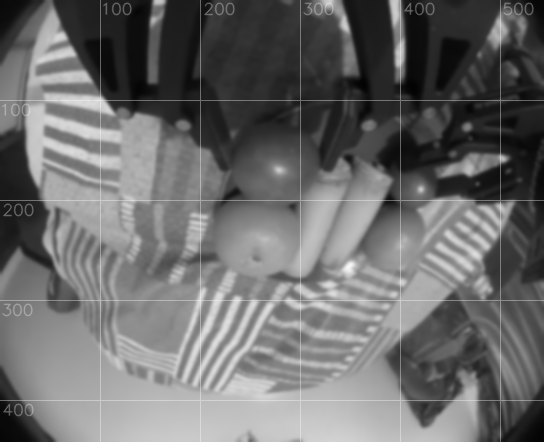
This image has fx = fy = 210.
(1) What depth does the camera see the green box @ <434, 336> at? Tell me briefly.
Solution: The green box @ <434, 336> sits about 0.879 m away.
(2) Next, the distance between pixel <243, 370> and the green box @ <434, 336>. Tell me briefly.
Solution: About 1.281 m apart.
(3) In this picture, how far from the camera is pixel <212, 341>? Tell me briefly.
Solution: The camera is 0.268 m from pixel <212, 341>.
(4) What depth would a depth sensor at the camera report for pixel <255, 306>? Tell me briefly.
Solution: Somewhere near 0.265 m.
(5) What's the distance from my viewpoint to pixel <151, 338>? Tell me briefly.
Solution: Pixel <151, 338> sits about 0.245 m away.
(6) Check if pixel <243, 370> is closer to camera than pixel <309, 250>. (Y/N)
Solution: N.
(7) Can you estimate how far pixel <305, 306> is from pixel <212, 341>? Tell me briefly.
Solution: Roughly 0.152 m in a straight line.
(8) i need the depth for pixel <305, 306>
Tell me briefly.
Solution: Its depth is about 0.270 m.
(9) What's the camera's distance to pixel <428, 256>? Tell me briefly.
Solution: Its depth is about 0.272 m.
